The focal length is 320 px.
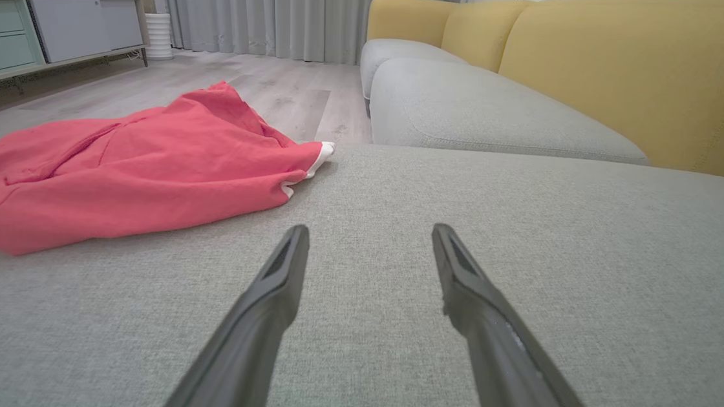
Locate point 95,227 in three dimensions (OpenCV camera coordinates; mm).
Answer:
(-180, 16, 211)

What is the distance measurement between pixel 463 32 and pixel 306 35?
76.48 inches

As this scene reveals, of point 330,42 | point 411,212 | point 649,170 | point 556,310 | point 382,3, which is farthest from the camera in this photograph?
point 330,42

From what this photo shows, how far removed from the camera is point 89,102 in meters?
1.66

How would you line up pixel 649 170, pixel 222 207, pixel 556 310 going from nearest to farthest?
1. pixel 556 310
2. pixel 222 207
3. pixel 649 170

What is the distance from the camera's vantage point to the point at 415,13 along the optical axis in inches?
100.56

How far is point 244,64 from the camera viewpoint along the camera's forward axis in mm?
2956

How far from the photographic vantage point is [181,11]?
3273 mm

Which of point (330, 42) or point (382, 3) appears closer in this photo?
point (382, 3)

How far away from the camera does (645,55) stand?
756 mm

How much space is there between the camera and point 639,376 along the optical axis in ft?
0.54

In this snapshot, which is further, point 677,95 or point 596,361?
point 677,95

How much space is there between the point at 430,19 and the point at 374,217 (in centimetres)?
279.7

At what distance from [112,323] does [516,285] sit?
0.25 m

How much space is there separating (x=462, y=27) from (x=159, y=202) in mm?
2408

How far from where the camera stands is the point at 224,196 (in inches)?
9.36

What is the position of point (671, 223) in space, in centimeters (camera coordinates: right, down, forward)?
(30.4, 2.0, 29.2)

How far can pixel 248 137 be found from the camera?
0.29 metres

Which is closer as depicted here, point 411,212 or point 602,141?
point 411,212

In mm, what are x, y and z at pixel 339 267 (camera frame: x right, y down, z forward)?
(-15, 44, 215)

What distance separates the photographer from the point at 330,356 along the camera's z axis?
164 millimetres

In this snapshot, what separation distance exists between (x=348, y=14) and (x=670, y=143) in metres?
3.37

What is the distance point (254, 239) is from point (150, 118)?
0.16m
